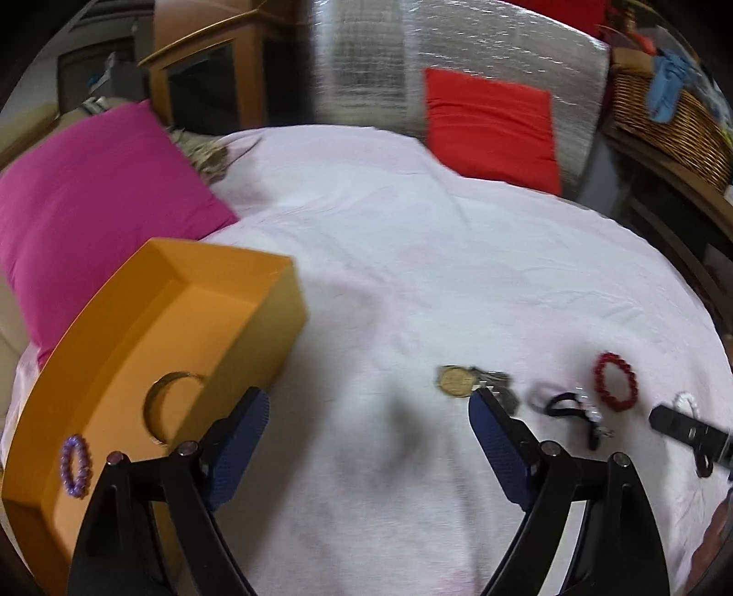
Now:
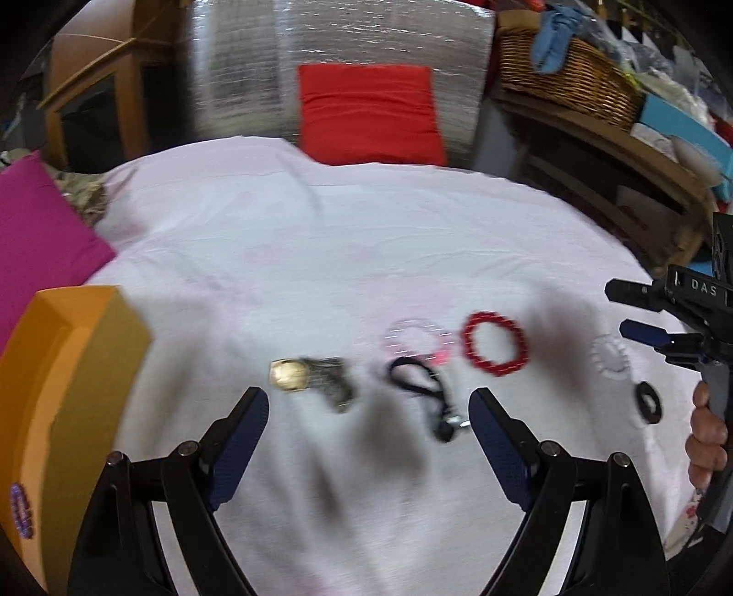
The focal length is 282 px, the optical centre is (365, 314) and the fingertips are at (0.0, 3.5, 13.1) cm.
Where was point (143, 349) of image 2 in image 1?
[298, 328]
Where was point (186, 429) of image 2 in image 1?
[350, 421]
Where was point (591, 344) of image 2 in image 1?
[676, 398]
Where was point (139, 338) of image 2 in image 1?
[298, 316]
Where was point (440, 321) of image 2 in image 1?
[580, 355]
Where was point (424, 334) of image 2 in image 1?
[568, 365]
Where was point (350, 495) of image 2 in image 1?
[497, 501]
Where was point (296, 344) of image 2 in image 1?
[461, 353]
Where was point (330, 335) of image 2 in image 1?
[493, 350]
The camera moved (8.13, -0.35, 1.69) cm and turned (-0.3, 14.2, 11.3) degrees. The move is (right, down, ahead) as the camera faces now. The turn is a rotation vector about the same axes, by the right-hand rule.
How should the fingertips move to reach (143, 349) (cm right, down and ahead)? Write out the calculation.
Match in image 1: (298, 328)
Lens distortion: too large to triangulate
Estimated depth ~ 17.7 cm
Right of the camera ~ -18.3 cm
Down from the camera ~ 2.9 cm
From the fingertips = (right, down, depth) - fingertips = (-18.3, 2.9, 17.7) - (0.0, 3.5, 13.1) = (-18.3, -0.6, 4.6) cm
If I closed now, would that point be between the fingertips? no
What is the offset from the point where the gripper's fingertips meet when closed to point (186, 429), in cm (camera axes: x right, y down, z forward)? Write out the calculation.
Match in image 1: (350, 421)
Lens distortion: too large to triangulate
Estimated depth ~ 15.0 cm
Right of the camera ~ -12.1 cm
Down from the camera ~ 7.7 cm
From the fingertips = (right, down, depth) - fingertips = (-12.1, 7.7, 15.0) - (0.0, 3.5, 13.1) = (-12.1, 4.2, 1.9) cm
If I closed now, would that point be between the fingertips? no
